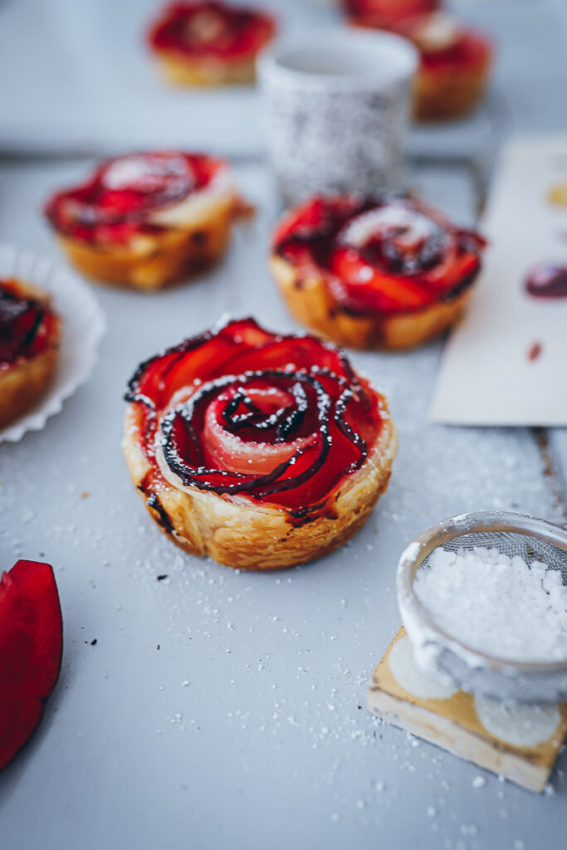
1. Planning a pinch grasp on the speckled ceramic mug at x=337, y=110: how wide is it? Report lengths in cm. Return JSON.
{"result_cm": 7.5}
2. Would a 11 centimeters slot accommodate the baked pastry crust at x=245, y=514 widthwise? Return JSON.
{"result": true}
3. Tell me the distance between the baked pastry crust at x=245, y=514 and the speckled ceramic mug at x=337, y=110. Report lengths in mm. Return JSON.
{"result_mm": 207}
